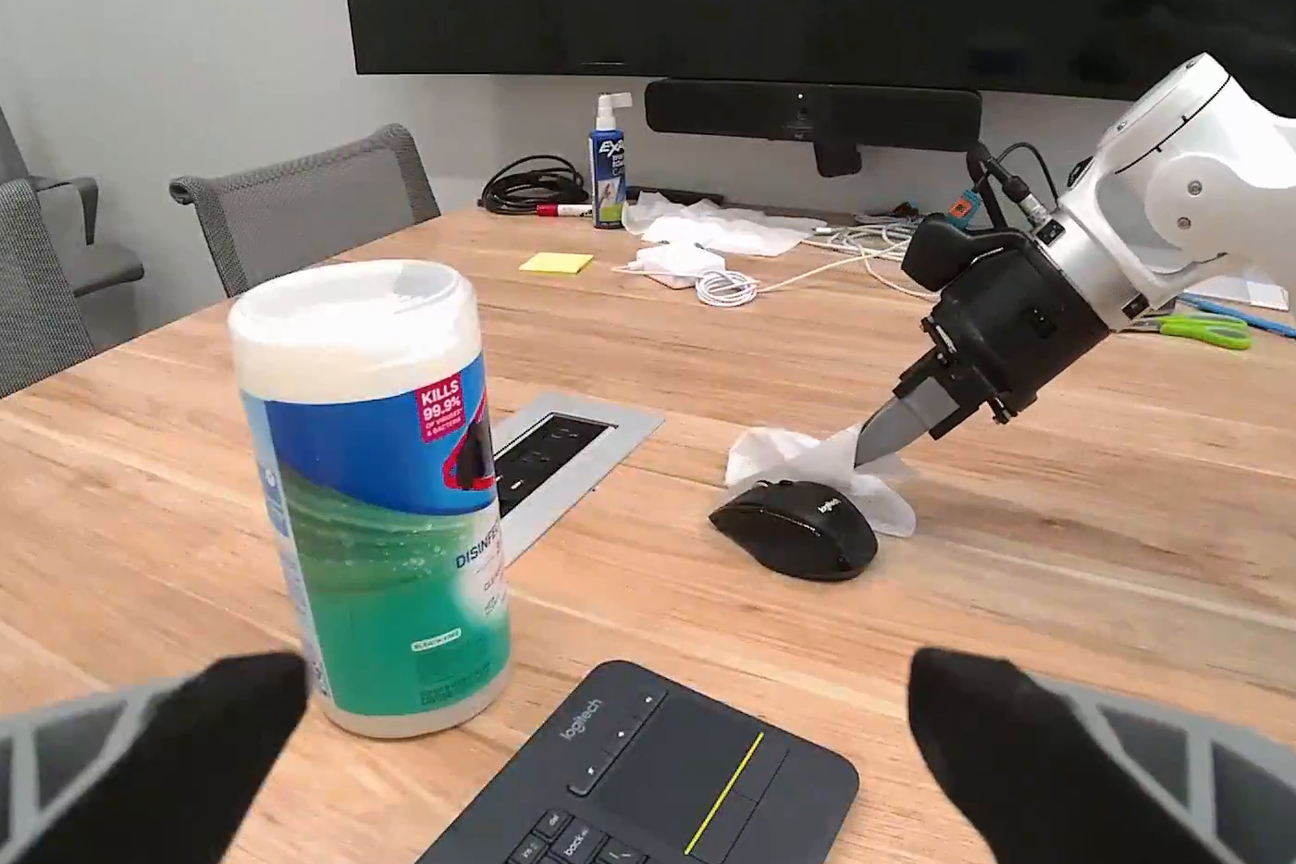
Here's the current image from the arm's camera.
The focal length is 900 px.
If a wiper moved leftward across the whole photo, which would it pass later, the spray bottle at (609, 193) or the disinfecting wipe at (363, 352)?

The disinfecting wipe.

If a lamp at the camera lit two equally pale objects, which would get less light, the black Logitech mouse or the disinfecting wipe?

The black Logitech mouse.

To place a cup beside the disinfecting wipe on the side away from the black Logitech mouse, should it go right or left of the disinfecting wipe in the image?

Left.

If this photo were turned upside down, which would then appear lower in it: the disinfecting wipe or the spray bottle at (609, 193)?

The spray bottle.

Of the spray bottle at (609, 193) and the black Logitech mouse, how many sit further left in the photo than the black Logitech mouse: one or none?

One.

